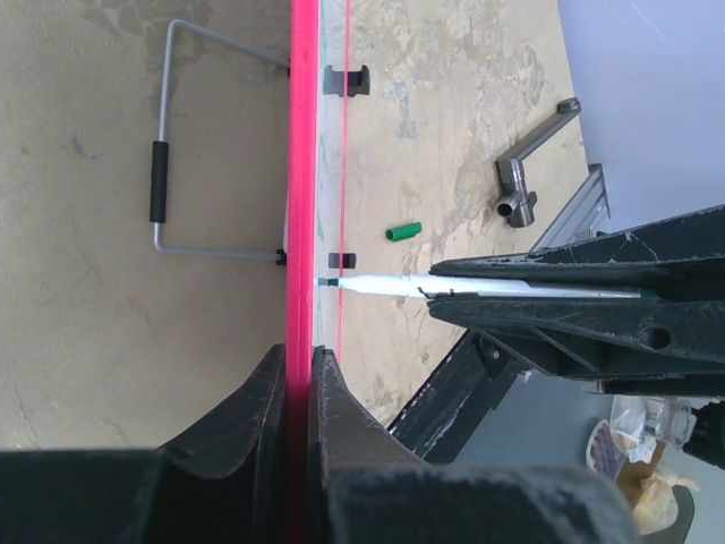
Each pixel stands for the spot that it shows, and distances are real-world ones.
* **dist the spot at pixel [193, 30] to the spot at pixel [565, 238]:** 59 cm
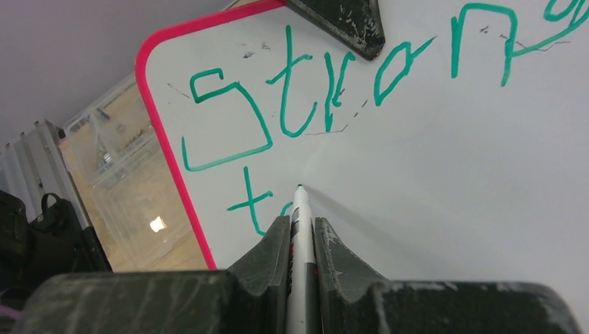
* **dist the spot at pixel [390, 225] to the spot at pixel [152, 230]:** 33 cm
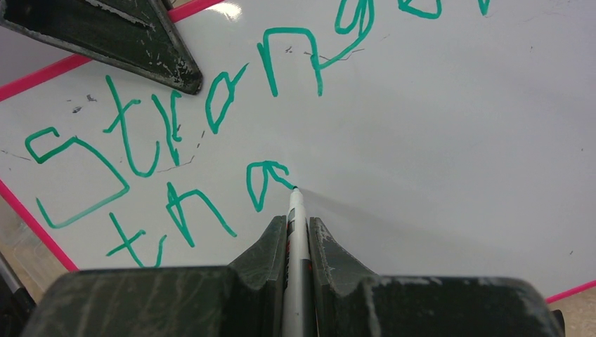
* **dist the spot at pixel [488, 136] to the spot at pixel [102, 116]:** 22 cm
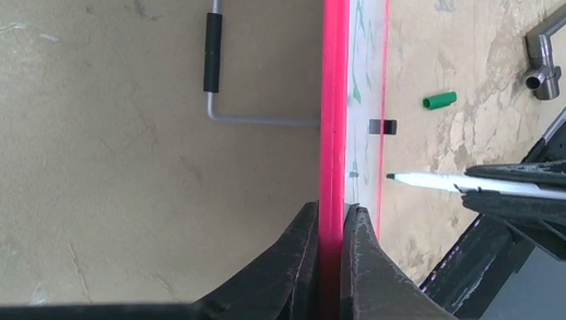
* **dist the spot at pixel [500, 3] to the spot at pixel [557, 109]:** 21 cm
